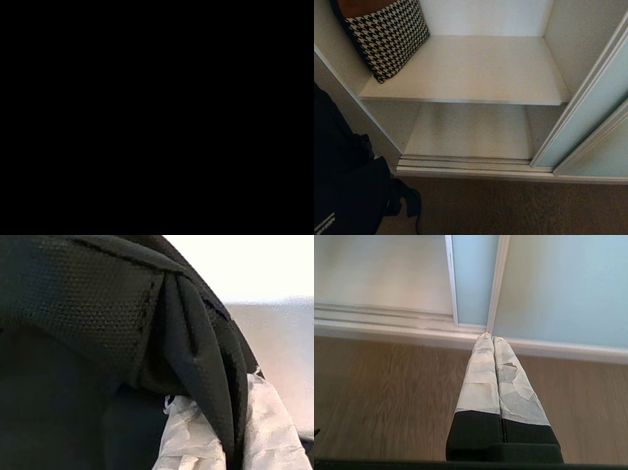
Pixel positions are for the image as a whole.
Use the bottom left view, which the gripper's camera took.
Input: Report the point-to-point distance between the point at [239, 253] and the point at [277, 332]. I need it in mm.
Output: The distance is about 579 millimeters.
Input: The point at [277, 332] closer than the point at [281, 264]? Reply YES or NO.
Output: NO
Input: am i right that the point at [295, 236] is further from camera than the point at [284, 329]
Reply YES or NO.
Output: NO
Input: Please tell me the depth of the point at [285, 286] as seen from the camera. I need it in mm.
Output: 640 millimeters or so.
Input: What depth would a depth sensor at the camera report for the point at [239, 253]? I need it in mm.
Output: Around 678 millimeters.
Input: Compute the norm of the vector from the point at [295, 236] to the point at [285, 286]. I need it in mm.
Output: Somewhere around 120 millimeters.
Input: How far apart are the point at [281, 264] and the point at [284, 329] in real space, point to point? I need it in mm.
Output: About 578 millimeters apart.
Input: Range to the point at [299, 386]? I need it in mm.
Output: Maybe 1119 millimeters.
